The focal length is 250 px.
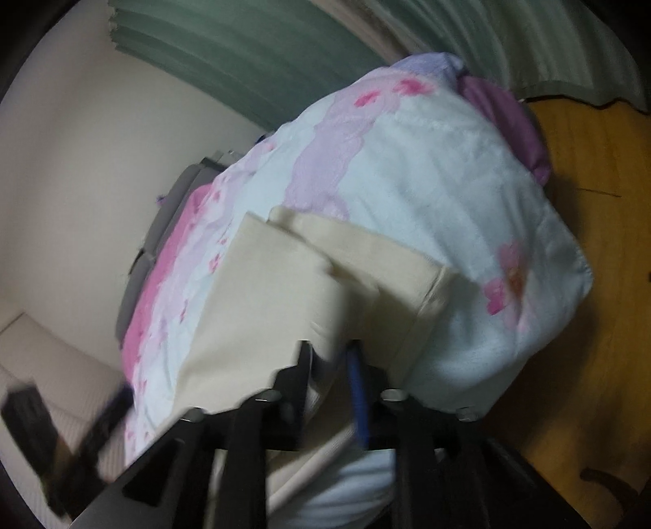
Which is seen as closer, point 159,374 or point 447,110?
point 447,110

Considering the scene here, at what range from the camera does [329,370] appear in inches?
4.47

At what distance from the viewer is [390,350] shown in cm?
13.0

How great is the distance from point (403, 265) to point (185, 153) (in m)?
2.46

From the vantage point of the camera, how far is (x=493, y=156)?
0.16m

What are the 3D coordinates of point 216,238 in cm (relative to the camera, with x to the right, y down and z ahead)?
(-24.2, -9.2, 50.8)

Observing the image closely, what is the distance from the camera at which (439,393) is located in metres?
0.12

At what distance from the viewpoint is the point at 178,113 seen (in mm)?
1648

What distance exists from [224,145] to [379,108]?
2.33m

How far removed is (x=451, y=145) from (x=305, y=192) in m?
0.16

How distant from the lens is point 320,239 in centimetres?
20.3

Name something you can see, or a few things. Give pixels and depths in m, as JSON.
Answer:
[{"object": "pale-blue quilt", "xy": [427, 195], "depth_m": 0.167}]

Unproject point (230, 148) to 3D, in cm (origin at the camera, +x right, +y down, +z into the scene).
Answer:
(-91.7, -126.3, 203.7)

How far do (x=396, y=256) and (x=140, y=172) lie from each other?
2514mm

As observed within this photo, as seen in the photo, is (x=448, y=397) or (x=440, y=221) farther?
(x=440, y=221)

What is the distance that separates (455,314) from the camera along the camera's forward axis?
0.12 meters

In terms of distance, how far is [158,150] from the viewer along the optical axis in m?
1.69

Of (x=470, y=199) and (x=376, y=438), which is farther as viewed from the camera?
(x=470, y=199)
